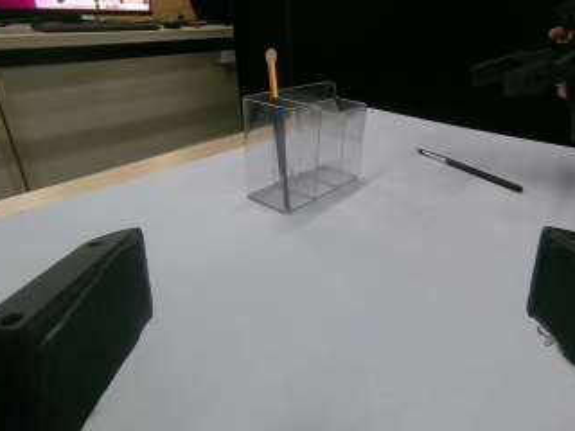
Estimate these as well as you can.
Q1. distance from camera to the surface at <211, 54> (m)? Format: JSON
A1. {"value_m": 1.808}

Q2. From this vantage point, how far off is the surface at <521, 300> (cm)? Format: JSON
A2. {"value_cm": 26.7}

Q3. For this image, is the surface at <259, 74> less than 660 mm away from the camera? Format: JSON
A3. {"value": false}

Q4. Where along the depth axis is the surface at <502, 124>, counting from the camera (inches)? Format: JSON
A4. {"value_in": 45.4}

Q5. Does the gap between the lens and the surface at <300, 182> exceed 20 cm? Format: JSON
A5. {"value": true}

